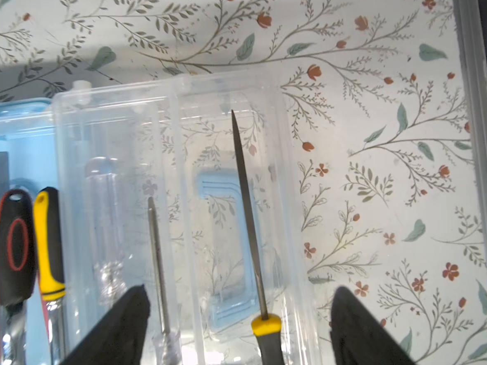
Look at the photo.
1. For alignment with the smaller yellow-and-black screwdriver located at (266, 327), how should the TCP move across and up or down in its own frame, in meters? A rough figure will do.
Shift 0.02 meters right and 0.07 meters down.
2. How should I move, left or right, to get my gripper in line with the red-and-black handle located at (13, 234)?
My answer: left.
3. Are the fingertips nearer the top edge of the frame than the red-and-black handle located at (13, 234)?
No.
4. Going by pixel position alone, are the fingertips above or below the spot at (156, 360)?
In the photo, the fingertips are above the spot at (156, 360).
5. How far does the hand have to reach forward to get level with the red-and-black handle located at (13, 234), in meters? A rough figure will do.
It's 0.08 meters.
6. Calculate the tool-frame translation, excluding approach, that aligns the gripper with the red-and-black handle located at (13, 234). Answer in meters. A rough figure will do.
It's 0.14 meters left and 0.04 meters down.
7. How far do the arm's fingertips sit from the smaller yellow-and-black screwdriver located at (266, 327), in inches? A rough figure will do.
About 3 inches straight-line.
